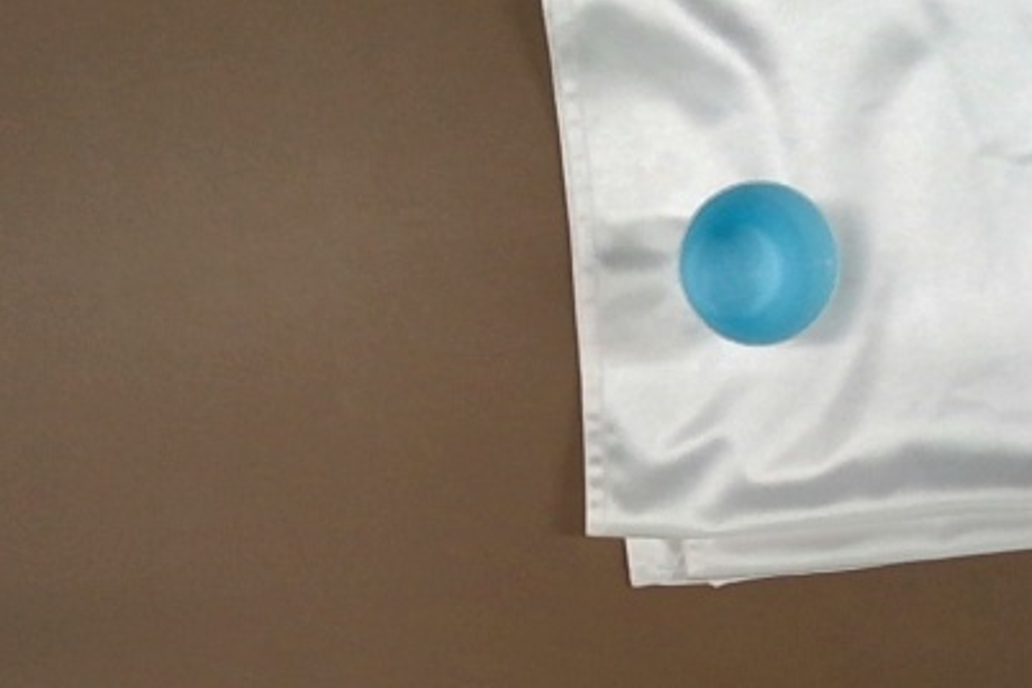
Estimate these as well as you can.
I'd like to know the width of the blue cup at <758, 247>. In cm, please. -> 7.2 centimeters
